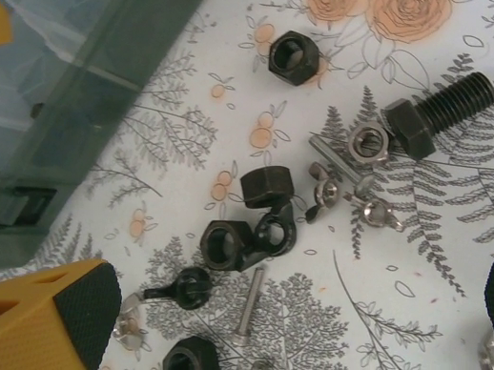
**If columns are counted from the image's right edge, is the black hex nut @ column 193, row 353's column number minus the dark nut @ column 295, row 52's negative or positive?**
positive

**If a visual-servo error is the dark nut @ column 295, row 52's pixel position minus the black screw @ column 413, row 122's, does the x part of that error point left or right?**
left

**If the black screw @ column 413, row 122 and the black hex nut @ column 193, row 353 traded places in a tray, with the black hex nut @ column 193, row 353 moving to where the black screw @ column 413, row 122 is, which way in the image would the black hex nut @ column 193, row 353 move, left or right?**
right

